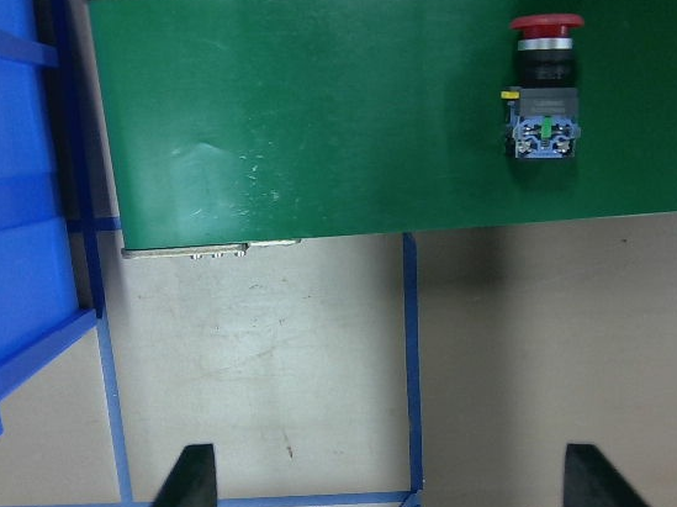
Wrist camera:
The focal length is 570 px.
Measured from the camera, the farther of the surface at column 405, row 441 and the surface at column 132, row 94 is the surface at column 405, row 441.
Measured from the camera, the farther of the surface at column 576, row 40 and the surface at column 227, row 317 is the surface at column 227, row 317.
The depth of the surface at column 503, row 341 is 44.5 cm.
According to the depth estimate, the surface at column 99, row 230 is 43.5 cm from the camera.
